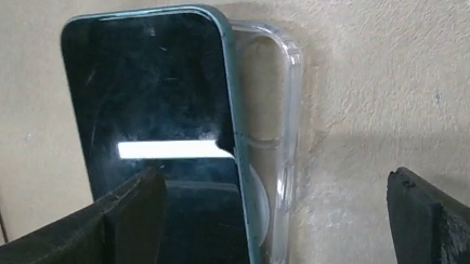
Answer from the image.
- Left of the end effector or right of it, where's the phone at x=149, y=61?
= left
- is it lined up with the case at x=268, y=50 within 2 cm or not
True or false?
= True.
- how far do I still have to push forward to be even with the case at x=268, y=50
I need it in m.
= 0.050
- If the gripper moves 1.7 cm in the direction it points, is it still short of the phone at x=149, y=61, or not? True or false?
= True.
